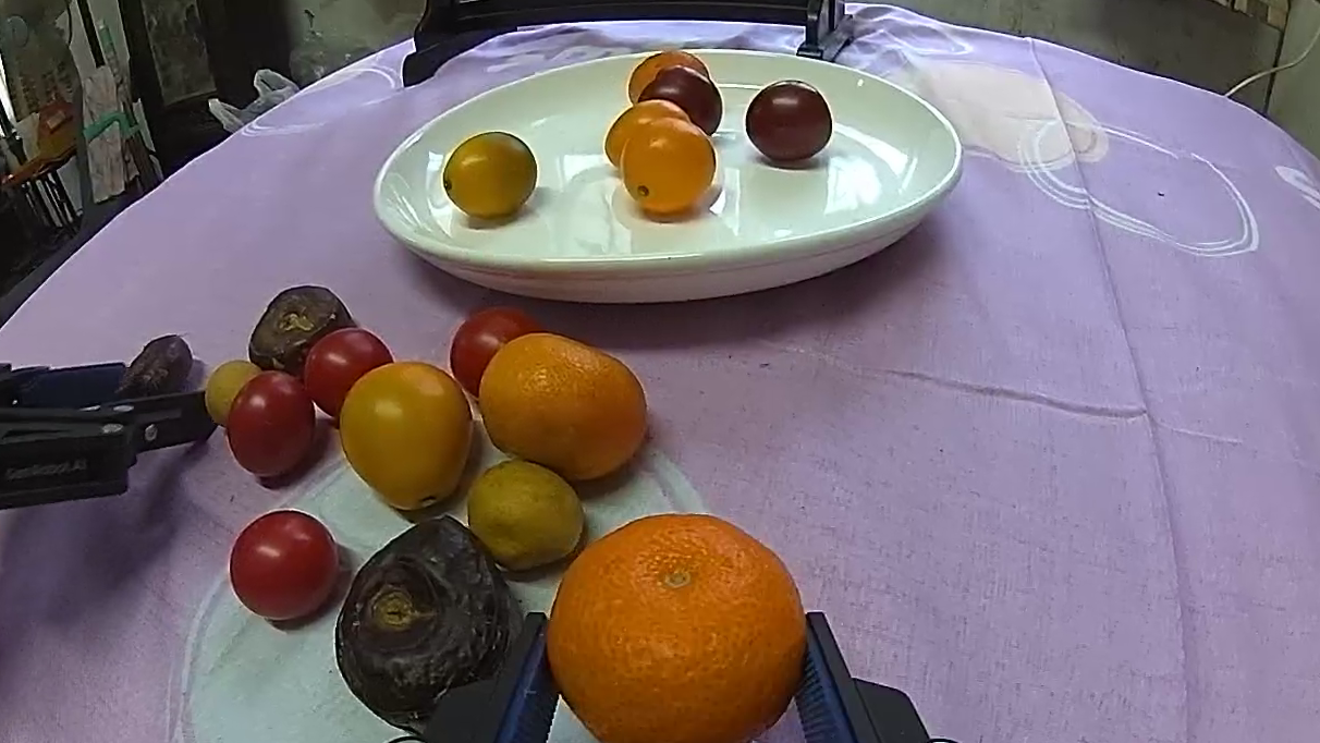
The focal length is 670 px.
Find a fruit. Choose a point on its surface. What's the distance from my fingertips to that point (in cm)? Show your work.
Where the fingertips would meet: pixel (683, 646), depth ~ 12.9 cm
Fruit: pixel (676, 631), depth ~ 10.0 cm
Forward = object depth - fingertip depth = 10.0 - 12.9 = -2.9 cm
Right of the fingertips ~ -0.1 cm
Down from the fingertips ~ -1.1 cm
Total distance = sqrt(forward**2 + right**2 + down**2) = sqrt((-2.9)**2 + (-0.1)**2 + (-1.1)**2) = 3.1 cm
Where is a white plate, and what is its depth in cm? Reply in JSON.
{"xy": [579, 238], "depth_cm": 25.3}
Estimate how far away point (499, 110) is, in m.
0.326
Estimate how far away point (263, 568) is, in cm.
14.3
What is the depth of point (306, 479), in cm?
18.8
